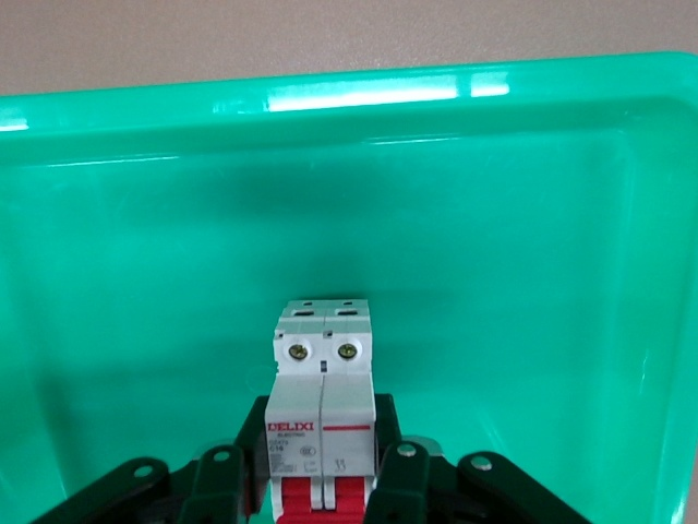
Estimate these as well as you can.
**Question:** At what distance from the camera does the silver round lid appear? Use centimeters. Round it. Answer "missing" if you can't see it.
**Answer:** missing

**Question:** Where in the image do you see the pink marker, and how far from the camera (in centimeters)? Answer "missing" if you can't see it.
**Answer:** missing

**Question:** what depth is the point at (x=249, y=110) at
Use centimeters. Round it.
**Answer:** 15 cm.

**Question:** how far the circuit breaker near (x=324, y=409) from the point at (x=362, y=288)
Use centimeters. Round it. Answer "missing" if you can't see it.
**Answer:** Best guess: 7 cm.

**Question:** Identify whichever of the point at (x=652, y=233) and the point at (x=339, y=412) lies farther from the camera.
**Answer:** Farther: the point at (x=652, y=233)

